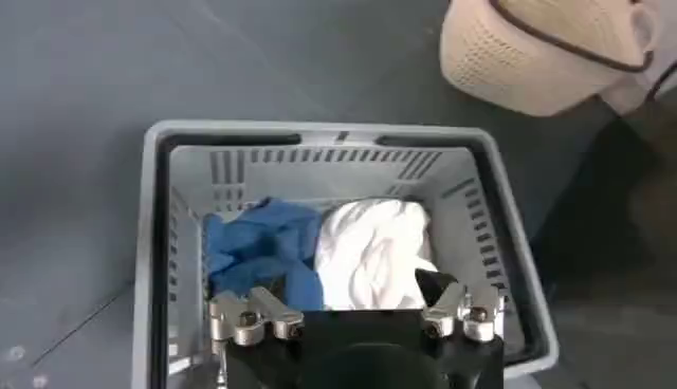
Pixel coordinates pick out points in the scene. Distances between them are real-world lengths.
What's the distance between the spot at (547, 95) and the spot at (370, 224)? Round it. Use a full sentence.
The distance of the spot at (547, 95) from the spot at (370, 224) is about 0.52 m.

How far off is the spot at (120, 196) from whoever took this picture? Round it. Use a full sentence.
Looking through the camera, the spot at (120, 196) is about 0.51 m away.

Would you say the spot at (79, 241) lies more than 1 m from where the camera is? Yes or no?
No.

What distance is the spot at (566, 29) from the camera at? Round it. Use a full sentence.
Relative to the camera, the spot at (566, 29) sits at a depth of 0.80 m.

